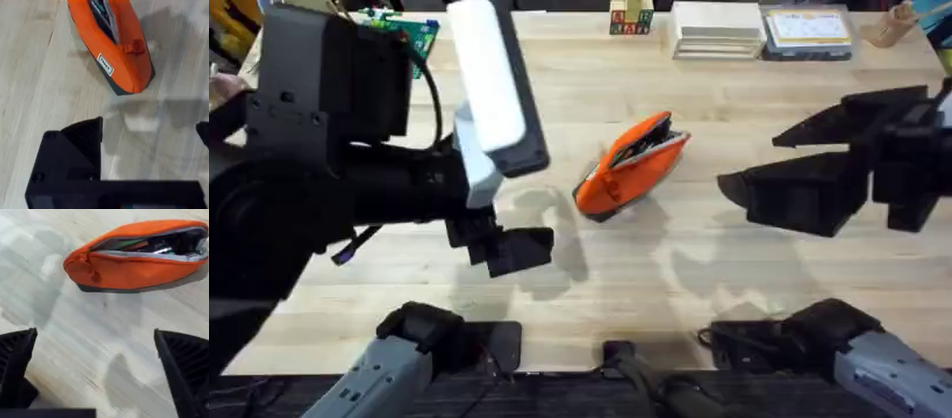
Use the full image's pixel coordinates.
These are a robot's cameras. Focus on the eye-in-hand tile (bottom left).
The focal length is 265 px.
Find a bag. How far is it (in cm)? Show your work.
Position in the image: (137, 256)
Edges: (133, 223), (141, 289)
Span in pixels = √((141 − 133)² + (289 − 223)²) = 66 px
Physical span ≈ 10.4 cm
Depth = focal length × physical span ÷ span in pixels = 265 × 10.4 ÷ 66 = 41.8 cm
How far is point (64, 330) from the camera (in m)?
0.488
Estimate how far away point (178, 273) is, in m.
0.399
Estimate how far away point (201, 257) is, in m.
0.374
